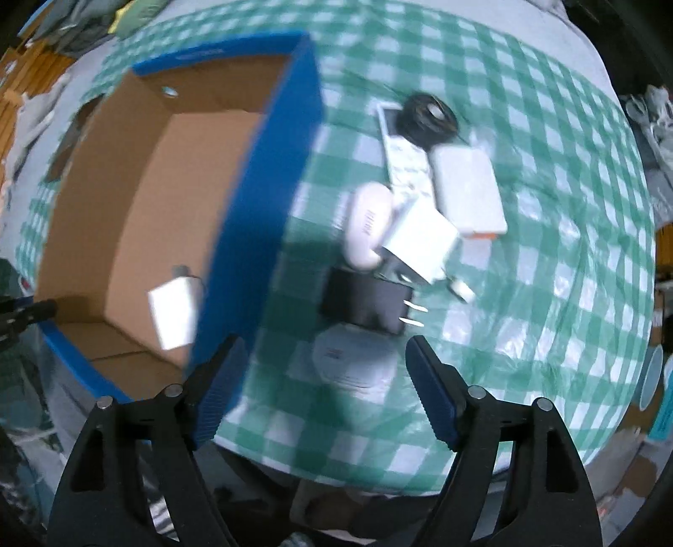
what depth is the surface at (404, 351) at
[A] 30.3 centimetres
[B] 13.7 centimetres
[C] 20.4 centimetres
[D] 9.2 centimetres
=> C
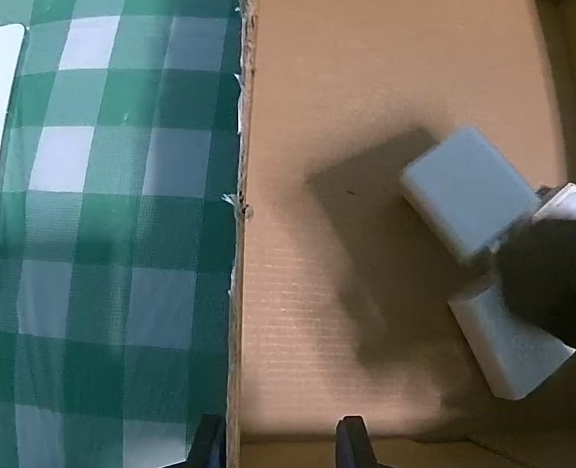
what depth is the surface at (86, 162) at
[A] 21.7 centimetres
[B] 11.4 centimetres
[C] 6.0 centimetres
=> A
